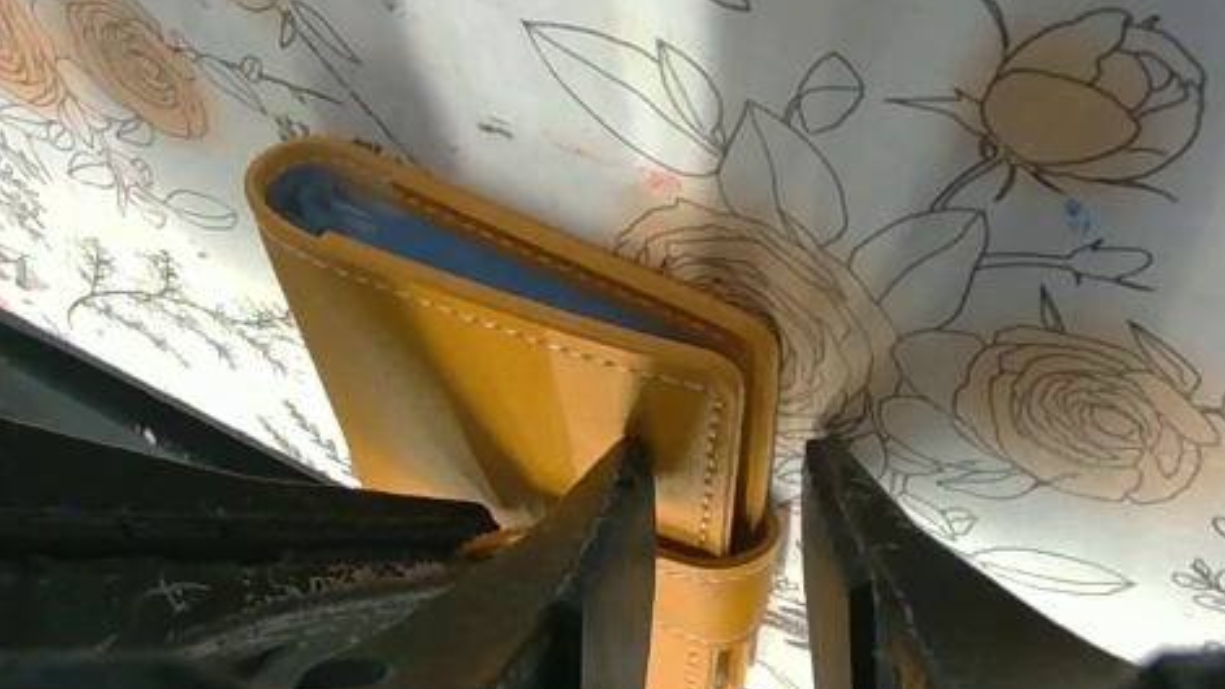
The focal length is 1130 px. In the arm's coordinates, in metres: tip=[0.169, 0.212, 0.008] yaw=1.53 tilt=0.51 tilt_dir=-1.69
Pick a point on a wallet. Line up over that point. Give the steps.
Wallet: pixel (516, 349)
Spot straight below the gripper: (730, 460)
Offset right in the image: about -0.027 m
Offset up in the image: about 0.015 m
Image right, in the arm's axes = (cos(yaw), sin(yaw)) = (cos(1.53), sin(1.53)) = (0.041, 0.999)
Image up, in the arm's axes = (-sin(yaw), cos(yaw)) = (-0.999, 0.041)
Move = offset right * image right + offset up * image up = -0.027 * (0.041, 0.999) + 0.015 * (-0.999, 0.041) = (-0.016, -0.026) m
Target = tip + move = (0.169, 0.212) + (-0.016, -0.026) = (0.153, 0.186) m
Length of the move = sqrt((-0.016)^2 + (-0.026)^2) = 0.031 m
Lined up before moving (within 0.02 m)? 0.031 >= 0.02, so no
